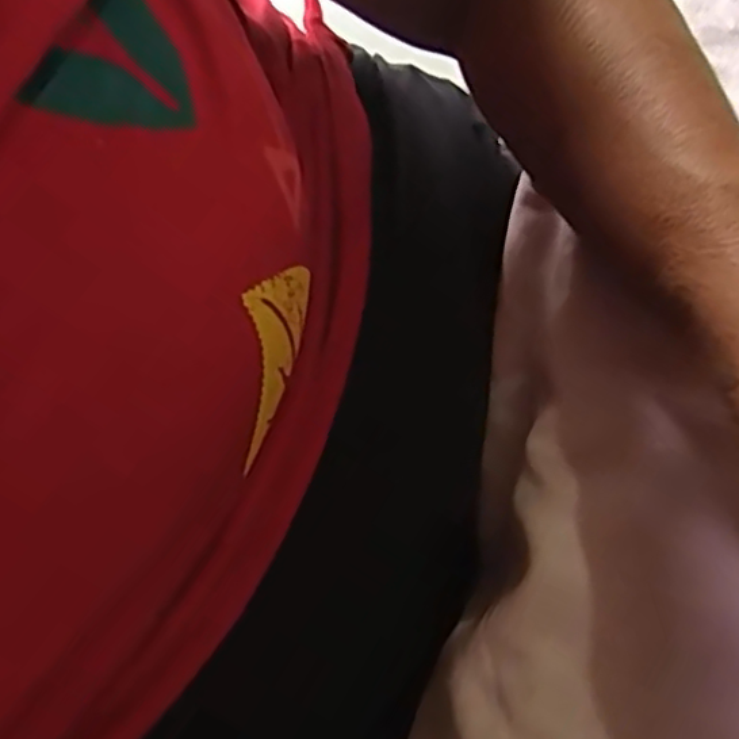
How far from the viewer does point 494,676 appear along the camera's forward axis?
23.1 cm

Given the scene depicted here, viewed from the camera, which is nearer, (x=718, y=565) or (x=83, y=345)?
(x=83, y=345)

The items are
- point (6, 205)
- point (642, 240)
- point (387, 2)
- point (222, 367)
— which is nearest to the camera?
point (6, 205)

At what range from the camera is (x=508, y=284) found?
0.308 m

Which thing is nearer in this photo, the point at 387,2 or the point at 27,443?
the point at 27,443

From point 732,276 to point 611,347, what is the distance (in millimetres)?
70

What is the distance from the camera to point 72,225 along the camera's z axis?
0.504 feet

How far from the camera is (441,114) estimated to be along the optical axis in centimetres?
34.8

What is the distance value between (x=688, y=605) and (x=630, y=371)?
7.3 cm

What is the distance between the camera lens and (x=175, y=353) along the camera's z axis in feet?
0.555

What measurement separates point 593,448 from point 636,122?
0.327 feet

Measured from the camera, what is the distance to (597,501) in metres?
0.242

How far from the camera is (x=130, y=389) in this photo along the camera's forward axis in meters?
0.167

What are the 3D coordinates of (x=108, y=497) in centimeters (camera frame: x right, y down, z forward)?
(-5.0, 2.5, 17.2)

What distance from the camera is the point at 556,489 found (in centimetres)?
24.2

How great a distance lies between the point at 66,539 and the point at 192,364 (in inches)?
1.61

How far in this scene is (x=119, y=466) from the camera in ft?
0.561

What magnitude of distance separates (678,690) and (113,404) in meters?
0.163

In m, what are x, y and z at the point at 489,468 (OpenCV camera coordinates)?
(0.044, 0.035, 0.290)

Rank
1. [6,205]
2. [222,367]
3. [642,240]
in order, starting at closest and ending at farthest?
1. [6,205]
2. [222,367]
3. [642,240]

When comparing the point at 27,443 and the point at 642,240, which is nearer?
the point at 27,443

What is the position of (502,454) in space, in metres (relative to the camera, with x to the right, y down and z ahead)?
(0.048, 0.030, 0.288)

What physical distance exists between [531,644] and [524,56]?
17.6cm
